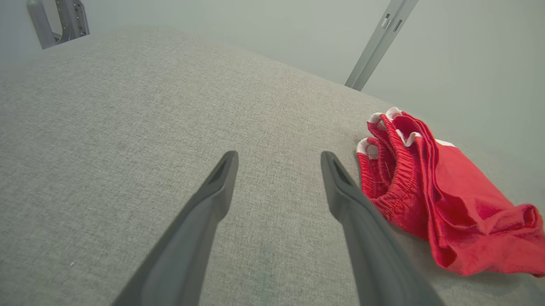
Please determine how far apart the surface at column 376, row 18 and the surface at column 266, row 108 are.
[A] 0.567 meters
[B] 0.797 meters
A
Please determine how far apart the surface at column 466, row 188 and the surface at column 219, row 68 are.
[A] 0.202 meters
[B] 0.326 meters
B
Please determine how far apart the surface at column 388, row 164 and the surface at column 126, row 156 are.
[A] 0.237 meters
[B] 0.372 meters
A
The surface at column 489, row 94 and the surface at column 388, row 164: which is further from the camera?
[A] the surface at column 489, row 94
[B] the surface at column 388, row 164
A
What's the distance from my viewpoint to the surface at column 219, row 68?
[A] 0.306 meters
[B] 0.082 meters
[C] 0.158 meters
A
